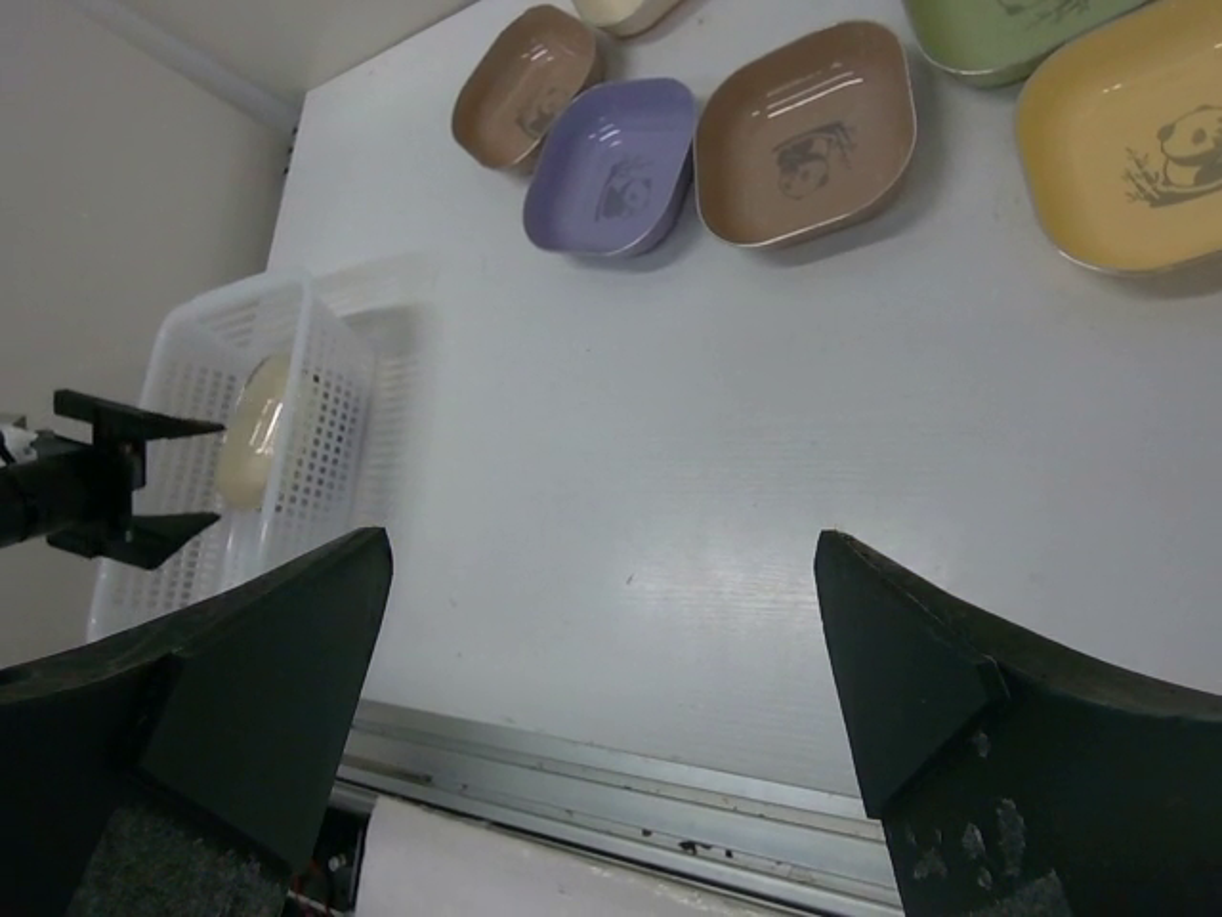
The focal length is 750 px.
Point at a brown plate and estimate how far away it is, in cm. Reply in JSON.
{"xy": [808, 134], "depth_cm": 50.5}
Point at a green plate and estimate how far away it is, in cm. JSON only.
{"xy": [990, 42], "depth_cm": 45.0}
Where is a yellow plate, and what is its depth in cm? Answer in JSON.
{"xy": [1121, 109], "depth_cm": 39.6}
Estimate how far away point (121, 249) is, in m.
0.810
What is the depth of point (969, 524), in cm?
39.4
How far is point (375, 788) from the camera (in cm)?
58.8
